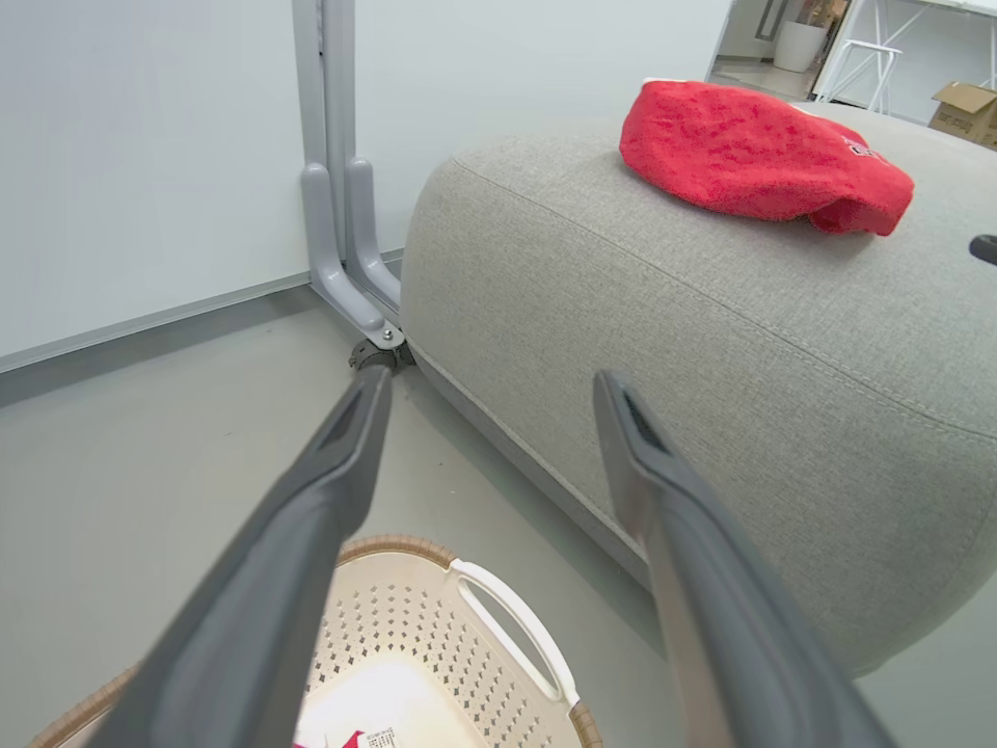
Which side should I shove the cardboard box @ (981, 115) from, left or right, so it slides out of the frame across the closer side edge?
left
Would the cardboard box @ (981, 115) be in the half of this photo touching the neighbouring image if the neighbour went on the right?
yes
